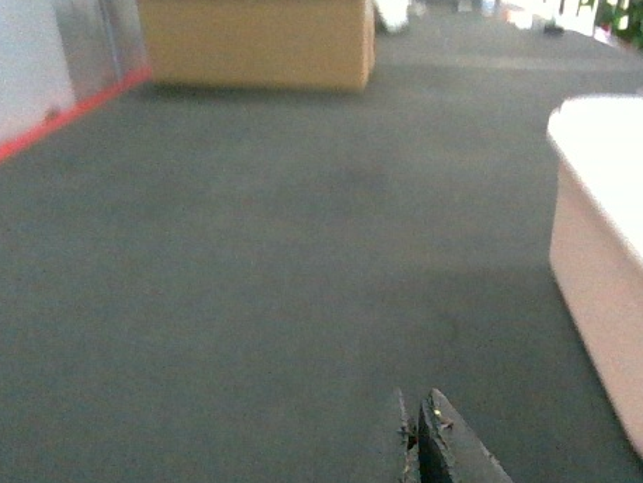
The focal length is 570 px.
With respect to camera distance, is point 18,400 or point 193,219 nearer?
point 18,400

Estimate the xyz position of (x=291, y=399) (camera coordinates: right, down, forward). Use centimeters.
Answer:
(-2.2, 11.4, 40.3)

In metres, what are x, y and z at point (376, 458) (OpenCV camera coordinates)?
(0.008, 0.031, 0.079)

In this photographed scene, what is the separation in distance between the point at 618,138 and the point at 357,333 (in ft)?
0.817

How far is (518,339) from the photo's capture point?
0.452 metres

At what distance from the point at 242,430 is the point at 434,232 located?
0.340 meters

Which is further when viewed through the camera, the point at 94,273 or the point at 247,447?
the point at 94,273

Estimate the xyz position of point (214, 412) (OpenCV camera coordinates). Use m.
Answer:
(-0.076, 0.120, 0.396)

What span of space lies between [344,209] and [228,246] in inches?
6.06

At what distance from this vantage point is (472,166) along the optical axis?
81.4 cm

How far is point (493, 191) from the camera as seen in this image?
2.391 ft

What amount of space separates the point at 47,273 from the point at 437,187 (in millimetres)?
467

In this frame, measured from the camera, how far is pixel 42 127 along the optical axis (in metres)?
1.023

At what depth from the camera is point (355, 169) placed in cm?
81.1

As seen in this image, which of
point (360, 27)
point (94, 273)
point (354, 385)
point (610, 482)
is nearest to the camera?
point (610, 482)

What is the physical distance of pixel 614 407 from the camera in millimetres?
366

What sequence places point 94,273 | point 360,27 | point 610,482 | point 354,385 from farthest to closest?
point 360,27, point 94,273, point 354,385, point 610,482

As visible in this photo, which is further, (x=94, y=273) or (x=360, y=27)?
(x=360, y=27)

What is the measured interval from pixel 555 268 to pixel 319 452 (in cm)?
28.5

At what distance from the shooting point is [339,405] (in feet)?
1.300

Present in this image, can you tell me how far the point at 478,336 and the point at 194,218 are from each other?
37.1cm

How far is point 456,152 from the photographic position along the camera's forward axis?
2.837 feet

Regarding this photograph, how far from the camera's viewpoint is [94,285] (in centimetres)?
55.2
